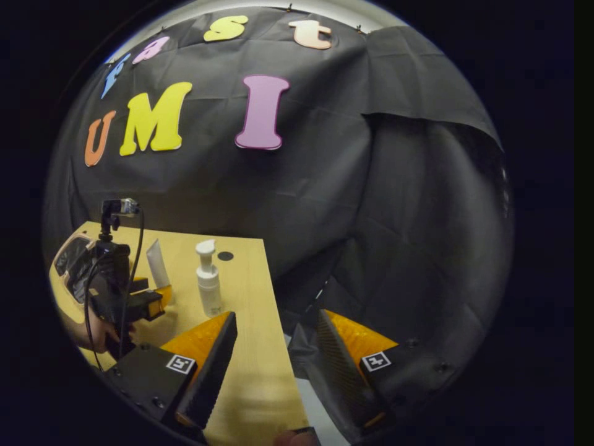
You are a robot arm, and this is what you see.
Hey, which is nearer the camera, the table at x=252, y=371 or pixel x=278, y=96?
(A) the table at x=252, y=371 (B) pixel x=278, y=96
A
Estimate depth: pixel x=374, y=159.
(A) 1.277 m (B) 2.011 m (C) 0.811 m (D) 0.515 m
C
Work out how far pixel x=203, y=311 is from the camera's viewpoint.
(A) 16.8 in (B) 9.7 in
A
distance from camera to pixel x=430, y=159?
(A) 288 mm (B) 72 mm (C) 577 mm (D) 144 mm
C
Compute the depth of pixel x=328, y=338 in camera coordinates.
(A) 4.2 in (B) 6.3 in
A
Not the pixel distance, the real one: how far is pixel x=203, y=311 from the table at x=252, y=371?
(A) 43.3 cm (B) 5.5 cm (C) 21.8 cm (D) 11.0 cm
C
